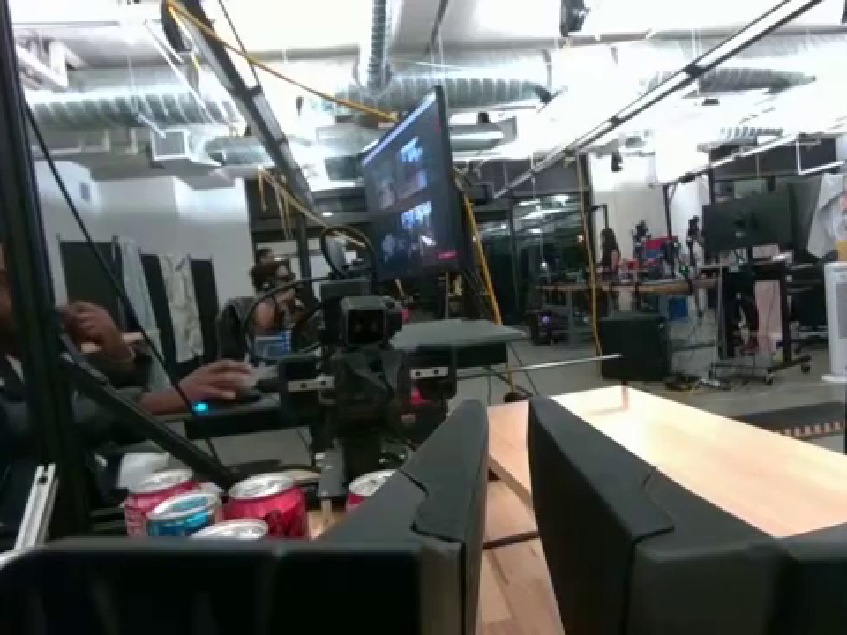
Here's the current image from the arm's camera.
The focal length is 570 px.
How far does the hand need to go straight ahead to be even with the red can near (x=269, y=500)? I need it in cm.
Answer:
Approx. 28.5 centimeters.
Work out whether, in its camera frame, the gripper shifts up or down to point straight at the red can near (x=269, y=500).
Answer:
Down.
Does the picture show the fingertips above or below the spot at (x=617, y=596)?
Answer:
Above.
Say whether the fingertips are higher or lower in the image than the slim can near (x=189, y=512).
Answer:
Higher.
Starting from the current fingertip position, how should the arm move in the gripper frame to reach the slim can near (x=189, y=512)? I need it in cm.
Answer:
Left: 20.7 centimeters, down: 22.2 centimeters and forward: 24.4 centimeters.
